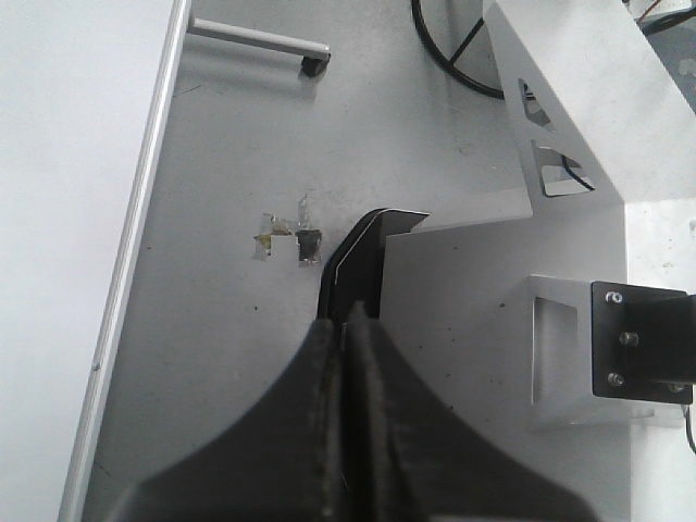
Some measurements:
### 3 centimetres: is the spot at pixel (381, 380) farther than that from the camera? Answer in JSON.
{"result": true}

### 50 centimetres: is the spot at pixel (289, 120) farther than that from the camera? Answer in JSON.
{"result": true}

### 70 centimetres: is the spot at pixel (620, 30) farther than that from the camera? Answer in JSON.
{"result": false}

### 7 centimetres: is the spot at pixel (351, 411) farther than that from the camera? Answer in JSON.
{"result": true}

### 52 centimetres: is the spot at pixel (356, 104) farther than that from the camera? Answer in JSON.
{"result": true}

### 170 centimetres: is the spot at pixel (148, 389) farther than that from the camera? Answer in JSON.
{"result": false}

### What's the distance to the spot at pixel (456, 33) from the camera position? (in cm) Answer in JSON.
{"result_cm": 126.7}

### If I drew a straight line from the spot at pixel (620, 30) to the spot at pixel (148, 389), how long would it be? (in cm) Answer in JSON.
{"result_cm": 91.9}

